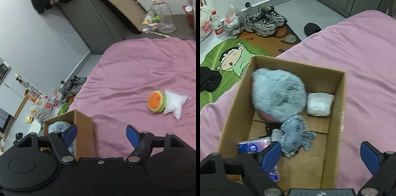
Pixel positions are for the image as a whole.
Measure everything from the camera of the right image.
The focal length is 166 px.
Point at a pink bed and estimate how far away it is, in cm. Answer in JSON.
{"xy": [389, 67], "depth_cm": 38.2}
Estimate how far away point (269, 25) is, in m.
0.926
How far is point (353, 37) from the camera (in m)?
0.410
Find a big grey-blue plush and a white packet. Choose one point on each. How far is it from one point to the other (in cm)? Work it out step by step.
Big grey-blue plush: at (278, 94), depth ≈ 22.8 cm
White packet: at (319, 104), depth ≈ 27.4 cm
Gap in the image plane ≈ 5.9 cm
Depth gap = 27.4 - 22.8 = 4.6 cm
Distance = √(gap in the image plane² + depth gap²) = √(5.9² + 4.6²) = 7.5 cm
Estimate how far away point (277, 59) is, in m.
0.233
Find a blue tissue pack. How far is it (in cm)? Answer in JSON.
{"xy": [253, 146], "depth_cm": 22.0}
